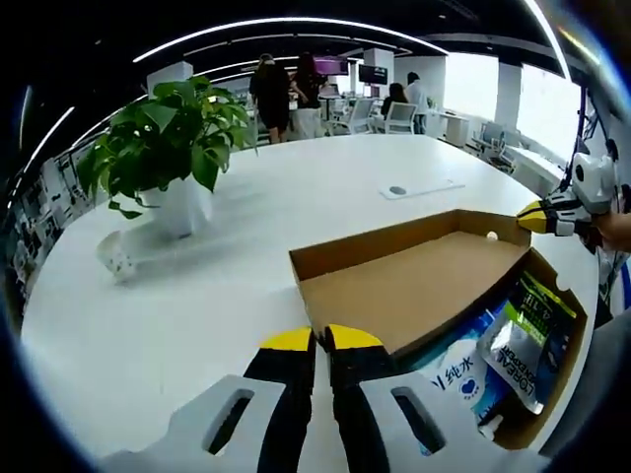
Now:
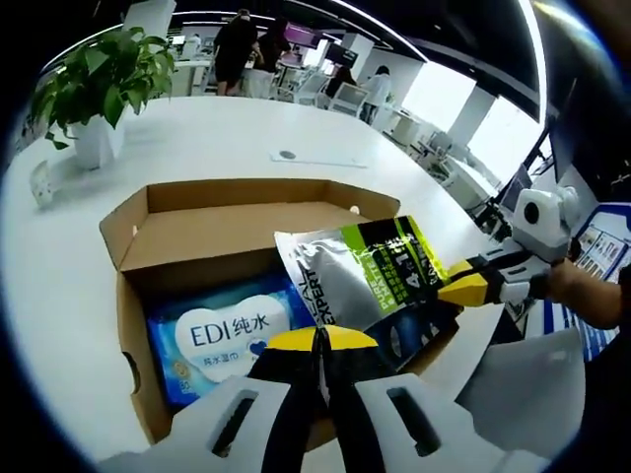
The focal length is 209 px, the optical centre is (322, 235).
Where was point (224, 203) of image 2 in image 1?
[379, 256]
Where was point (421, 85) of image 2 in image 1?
[452, 79]
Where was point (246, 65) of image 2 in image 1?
[290, 107]
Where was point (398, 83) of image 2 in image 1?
[432, 85]
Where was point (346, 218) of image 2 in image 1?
[495, 246]
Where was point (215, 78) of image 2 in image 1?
[264, 126]
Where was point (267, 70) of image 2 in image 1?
[312, 107]
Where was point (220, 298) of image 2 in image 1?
[428, 355]
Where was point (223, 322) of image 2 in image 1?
[437, 377]
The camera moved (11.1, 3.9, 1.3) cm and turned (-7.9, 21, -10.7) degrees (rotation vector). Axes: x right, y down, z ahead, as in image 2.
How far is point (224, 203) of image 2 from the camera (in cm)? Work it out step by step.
Match in image 1: (379, 256)
Lens distortion: too large to triangulate
Depth by eye ≈ 27.3 cm
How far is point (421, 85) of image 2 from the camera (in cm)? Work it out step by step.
Match in image 1: (452, 79)
Lens distortion: too large to triangulate
Depth by eye ≈ 404.8 cm
